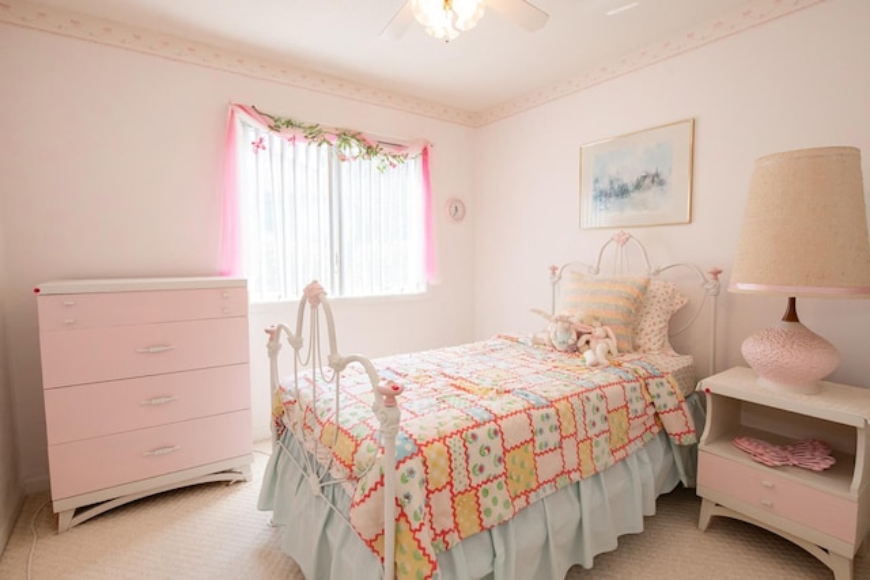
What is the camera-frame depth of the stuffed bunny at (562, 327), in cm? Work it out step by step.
Opposite edges: (537, 315), (593, 320)
Actual size across the line of sight ≈ 32.8 cm
Size in the image = √((593 − 537)² + (320 − 315)²) = 56 px
Focal length ≈ 430 px
Distance = focal length × actual size ÷ size in the image = 430 × 32.8 ÷ 56 = 251.9 cm
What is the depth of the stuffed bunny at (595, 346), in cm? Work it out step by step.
Opposite edges: (596, 321), (596, 366)
Actual size across the line of sight ≈ 25.1 cm
Size in the image = 366 − 321 = 45 px
Distance = focal length × actual size ÷ size in the image = 430 × 25.1 ÷ 45 = 239.8 cm
